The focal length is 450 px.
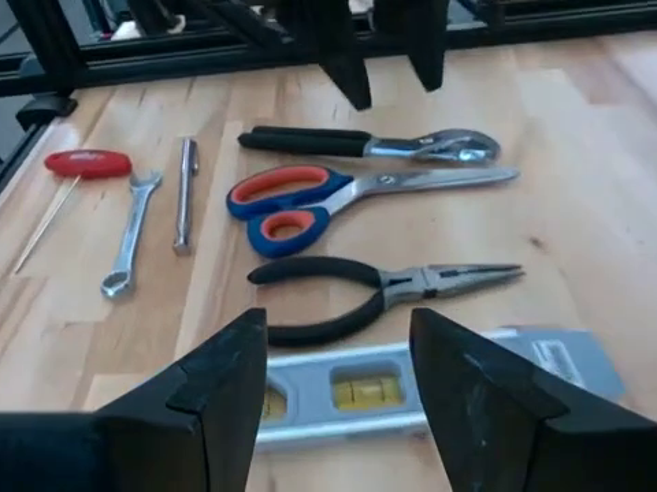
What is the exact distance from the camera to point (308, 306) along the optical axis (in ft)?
0.841

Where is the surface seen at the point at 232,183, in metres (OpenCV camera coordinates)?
(-0.075, -0.048, 0.337)

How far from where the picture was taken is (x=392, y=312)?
0.250 meters

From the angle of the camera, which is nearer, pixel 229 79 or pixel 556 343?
pixel 556 343

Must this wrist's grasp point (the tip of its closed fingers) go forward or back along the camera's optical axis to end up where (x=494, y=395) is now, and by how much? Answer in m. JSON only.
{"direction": "back", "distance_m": 0.039}

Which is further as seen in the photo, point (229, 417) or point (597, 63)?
point (597, 63)

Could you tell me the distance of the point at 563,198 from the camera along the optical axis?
0.303 metres

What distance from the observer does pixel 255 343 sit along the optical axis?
83 millimetres

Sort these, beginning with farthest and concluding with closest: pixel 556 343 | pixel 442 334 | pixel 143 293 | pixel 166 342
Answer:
pixel 143 293, pixel 166 342, pixel 556 343, pixel 442 334

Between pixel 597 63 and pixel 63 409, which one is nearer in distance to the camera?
pixel 63 409

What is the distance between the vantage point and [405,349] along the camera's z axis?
0.219 meters

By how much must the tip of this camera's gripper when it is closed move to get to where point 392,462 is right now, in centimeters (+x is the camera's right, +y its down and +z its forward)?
(2.5, 7.8, 8.8)

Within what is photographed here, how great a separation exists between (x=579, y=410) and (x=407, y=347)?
6.32 inches

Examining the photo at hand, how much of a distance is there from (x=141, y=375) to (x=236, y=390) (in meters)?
0.190

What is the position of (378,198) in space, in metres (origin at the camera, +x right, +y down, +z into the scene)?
(0.034, -0.033, 0.314)

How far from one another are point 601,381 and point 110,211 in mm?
325

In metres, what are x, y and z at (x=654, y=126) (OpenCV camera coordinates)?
(0.245, -0.090, 0.348)

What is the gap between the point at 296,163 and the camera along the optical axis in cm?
35.0

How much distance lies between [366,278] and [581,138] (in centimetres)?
21.4

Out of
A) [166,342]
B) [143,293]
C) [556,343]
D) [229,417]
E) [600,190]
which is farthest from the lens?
[600,190]

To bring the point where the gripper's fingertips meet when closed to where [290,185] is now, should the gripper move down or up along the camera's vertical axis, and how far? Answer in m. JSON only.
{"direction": "up", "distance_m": 0.064}

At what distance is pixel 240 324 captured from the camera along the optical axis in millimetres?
92

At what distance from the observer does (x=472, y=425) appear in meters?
0.077

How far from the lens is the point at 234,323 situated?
3.65 inches

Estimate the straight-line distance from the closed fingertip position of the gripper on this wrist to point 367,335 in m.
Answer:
0.136

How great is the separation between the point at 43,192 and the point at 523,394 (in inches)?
15.43

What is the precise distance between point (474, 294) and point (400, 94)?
0.737 ft
